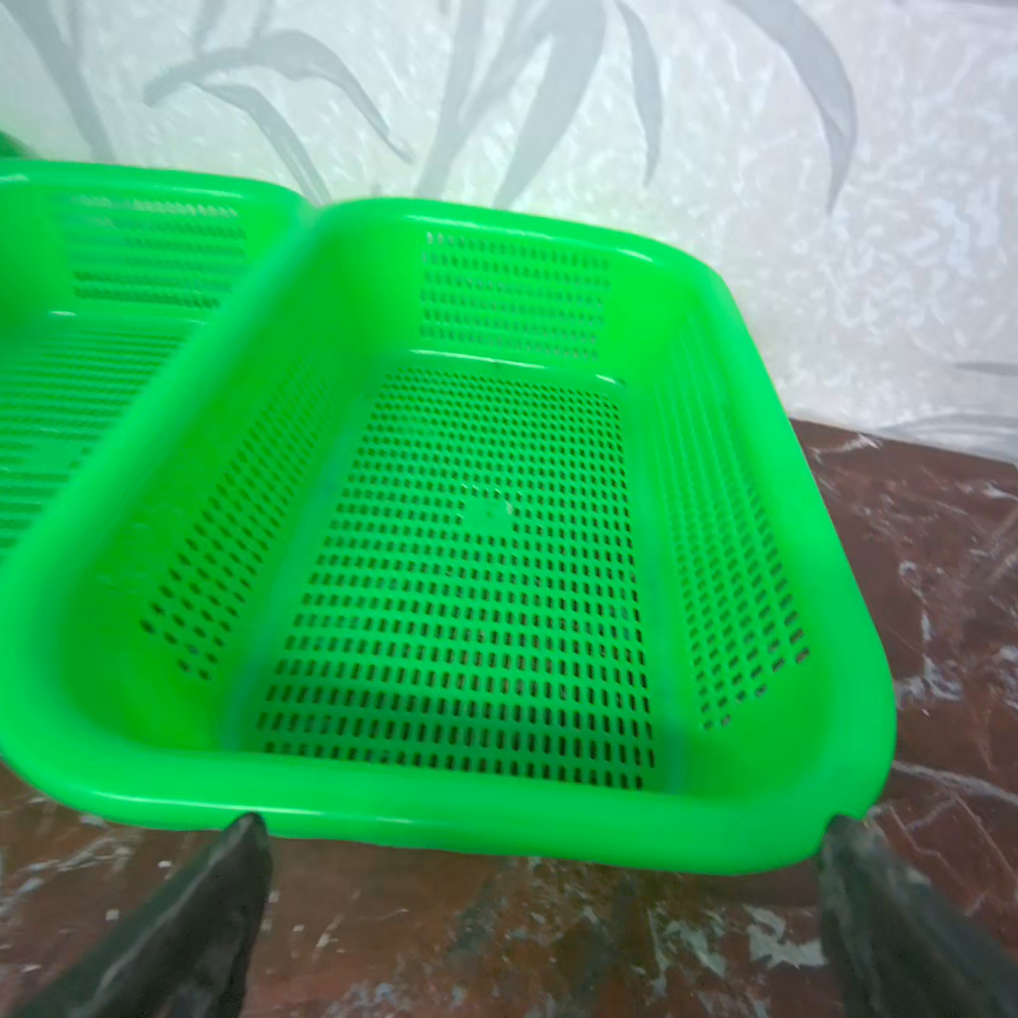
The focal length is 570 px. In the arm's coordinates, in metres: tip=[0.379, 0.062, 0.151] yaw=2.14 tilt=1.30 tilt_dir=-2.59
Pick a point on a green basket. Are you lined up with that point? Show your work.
Green basket: at (435, 584)
Spot straight below the gripper: (500, 1014)
Error right in the image ≈ -0.040 m
Error up in the image ≈ 0.158 m
Image right, in the arm's axes = (cos(yaw), sin(yaw)) = (cos(2.14), sin(2.14)) = (-0.539, 0.842)
Image up, in the arm's axes = (-sin(yaw), cos(yaw)) = (-0.842, -0.539)
Move = error right × image right + error up × image up = -0.040 × (-0.539, 0.842) + 0.158 × (-0.842, -0.539) = (-0.111, -0.119) m
New position = tip + move = (0.379, 0.062) + (-0.111, -0.119) = (0.268, -0.057) m
Length of the move = √((-0.111)² + (-0.119)²) = 0.163 m
Lined up (within 0.02 m)? 0.163 ≥ 0.02, so no
